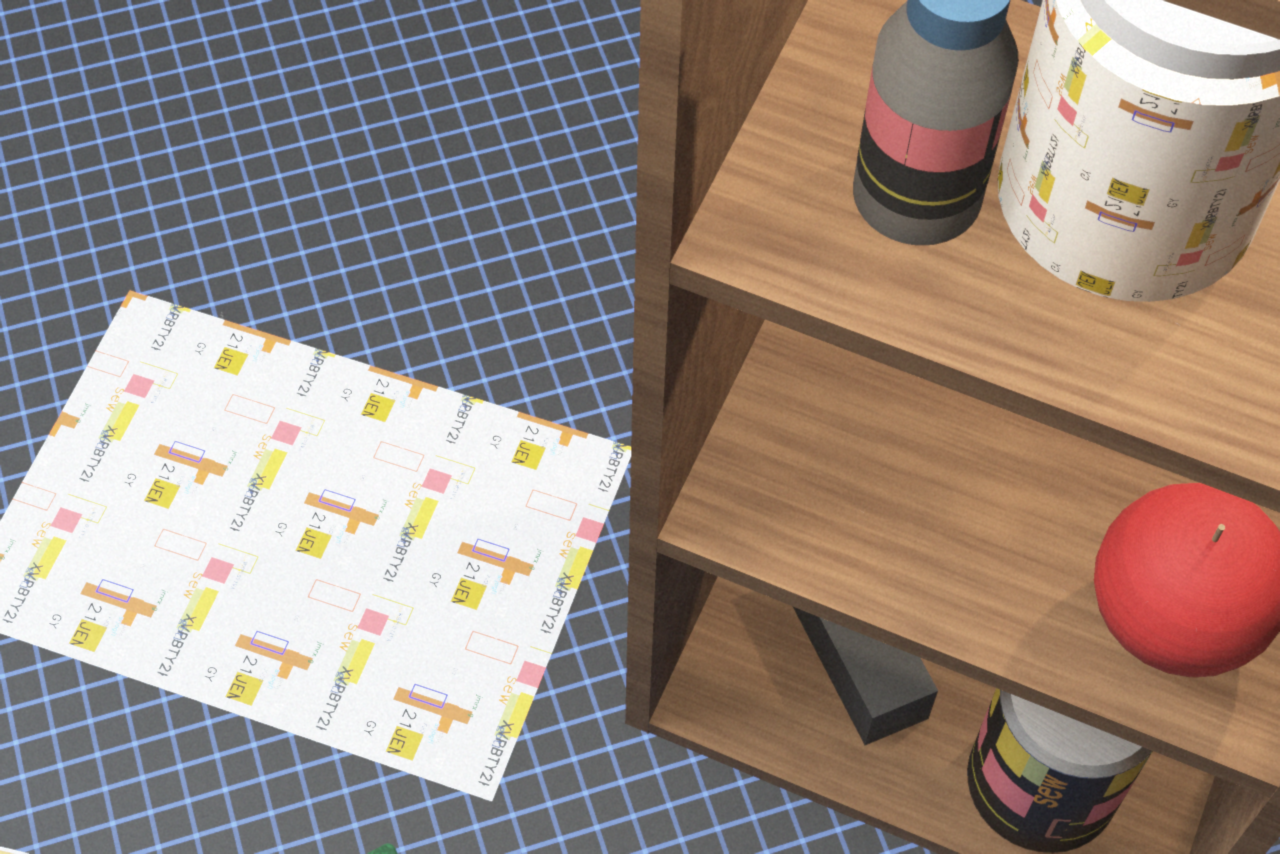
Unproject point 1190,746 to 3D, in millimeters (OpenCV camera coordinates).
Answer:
(216, 125, 848)

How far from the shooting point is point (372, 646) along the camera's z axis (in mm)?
1097

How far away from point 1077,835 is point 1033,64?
1.539ft

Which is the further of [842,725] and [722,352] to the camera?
[842,725]

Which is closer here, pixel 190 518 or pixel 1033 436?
pixel 1033 436

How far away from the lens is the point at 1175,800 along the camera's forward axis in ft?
3.44

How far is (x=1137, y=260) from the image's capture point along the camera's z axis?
2.237 ft

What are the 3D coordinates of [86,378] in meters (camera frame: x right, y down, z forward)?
(-0.300, -0.026, 1.173)

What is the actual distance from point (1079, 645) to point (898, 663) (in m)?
0.18

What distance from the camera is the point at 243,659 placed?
43.01 inches

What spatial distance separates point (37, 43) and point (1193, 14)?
2.829 ft

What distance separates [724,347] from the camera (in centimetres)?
87.2

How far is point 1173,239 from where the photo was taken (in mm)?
671

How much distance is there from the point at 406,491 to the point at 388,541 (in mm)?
31

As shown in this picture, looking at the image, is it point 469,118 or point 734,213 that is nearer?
point 734,213

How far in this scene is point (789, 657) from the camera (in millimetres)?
1084

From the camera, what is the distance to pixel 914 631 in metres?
0.87
